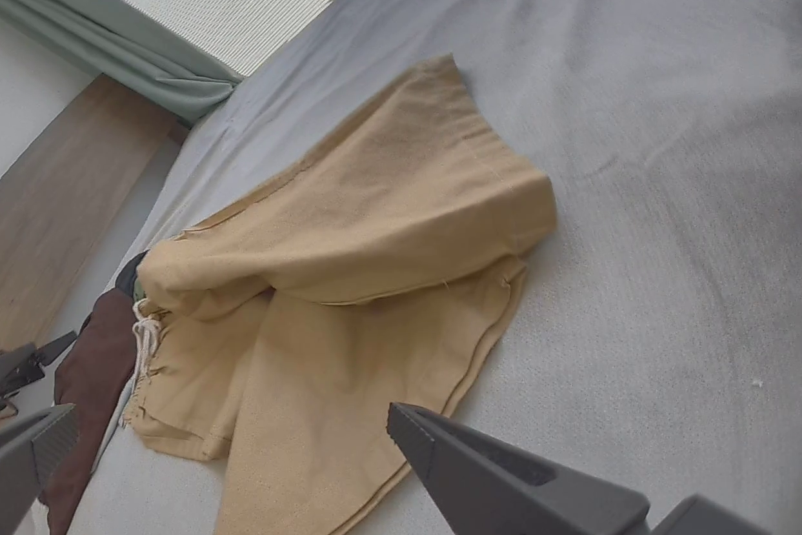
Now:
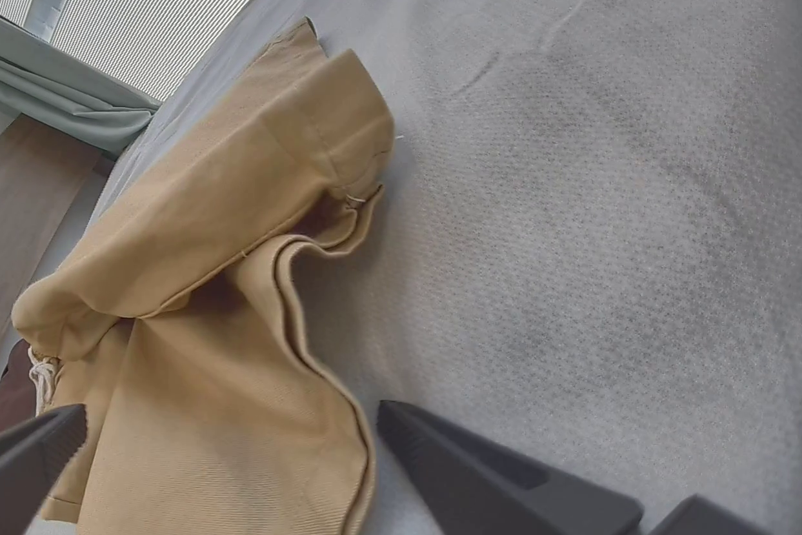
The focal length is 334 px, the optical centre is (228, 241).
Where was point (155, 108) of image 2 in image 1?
[237, 82]
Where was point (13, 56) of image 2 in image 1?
[99, 17]
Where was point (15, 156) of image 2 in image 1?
[94, 115]
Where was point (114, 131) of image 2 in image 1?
[194, 100]
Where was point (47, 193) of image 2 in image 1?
[123, 153]
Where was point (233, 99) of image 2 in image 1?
[395, 121]
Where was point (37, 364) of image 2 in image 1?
[143, 319]
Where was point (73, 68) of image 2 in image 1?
[159, 34]
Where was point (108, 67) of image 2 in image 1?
[192, 36]
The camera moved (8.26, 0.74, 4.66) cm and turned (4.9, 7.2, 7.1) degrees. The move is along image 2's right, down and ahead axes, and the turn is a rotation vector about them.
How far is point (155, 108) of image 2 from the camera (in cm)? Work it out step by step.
Same point in image 1: (237, 82)
Lens distortion: too large to triangulate
Estimated depth ≈ 121.2 cm
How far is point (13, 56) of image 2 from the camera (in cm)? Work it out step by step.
Same point in image 1: (99, 17)
Lens distortion: too large to triangulate
Estimated depth ≈ 98.7 cm
